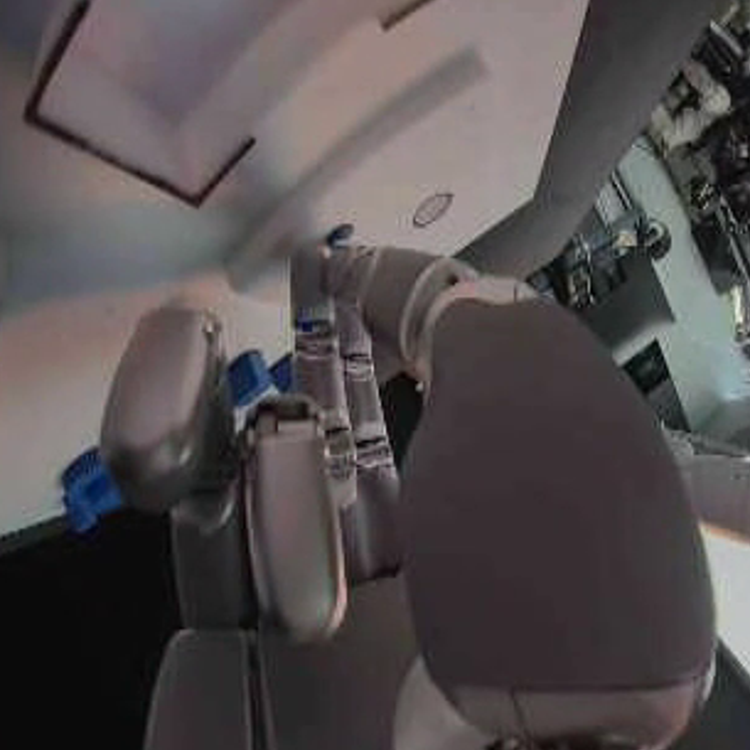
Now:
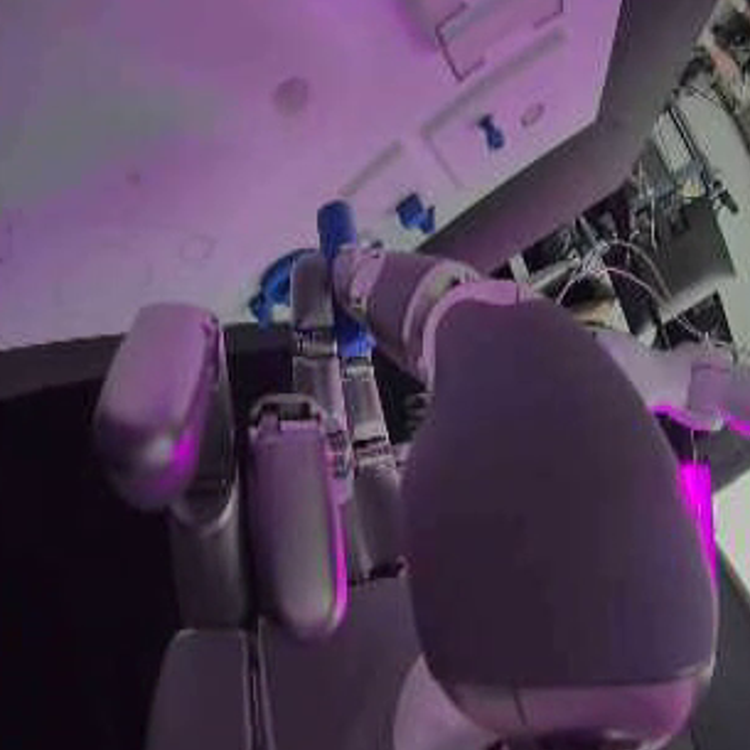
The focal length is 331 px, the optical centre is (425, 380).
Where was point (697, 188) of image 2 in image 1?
[632, 237]
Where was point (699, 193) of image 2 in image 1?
[635, 241]
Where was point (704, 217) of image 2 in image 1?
[641, 265]
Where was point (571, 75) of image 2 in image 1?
[499, 137]
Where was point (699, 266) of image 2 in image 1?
[638, 316]
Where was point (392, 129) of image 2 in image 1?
[148, 295]
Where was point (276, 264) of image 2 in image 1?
[75, 467]
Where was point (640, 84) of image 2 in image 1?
[596, 145]
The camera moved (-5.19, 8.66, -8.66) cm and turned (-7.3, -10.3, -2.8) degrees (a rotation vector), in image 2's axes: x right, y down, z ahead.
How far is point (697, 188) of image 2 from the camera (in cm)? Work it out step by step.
Match in image 1: (632, 237)
Lens distortion: too large to triangulate
Depth ≈ 118.5 cm
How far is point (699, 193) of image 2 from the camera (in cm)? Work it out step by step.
Match in image 1: (635, 241)
Lens distortion: too large to triangulate
Depth ≈ 118.5 cm
